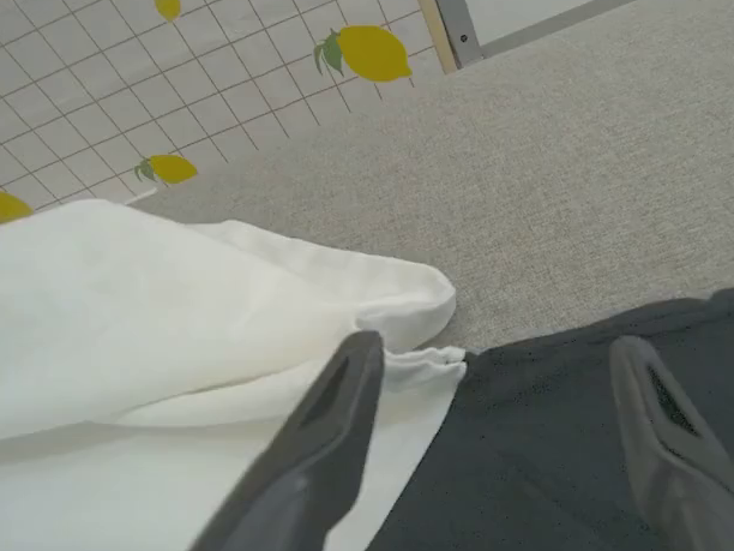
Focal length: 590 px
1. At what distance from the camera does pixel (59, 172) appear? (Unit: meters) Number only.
0.914
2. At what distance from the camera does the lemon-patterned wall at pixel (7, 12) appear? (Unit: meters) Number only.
0.771
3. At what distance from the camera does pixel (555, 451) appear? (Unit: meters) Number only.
0.159
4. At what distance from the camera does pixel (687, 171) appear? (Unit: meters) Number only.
0.205
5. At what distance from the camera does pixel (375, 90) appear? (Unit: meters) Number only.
0.841
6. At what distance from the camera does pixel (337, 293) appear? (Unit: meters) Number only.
0.211
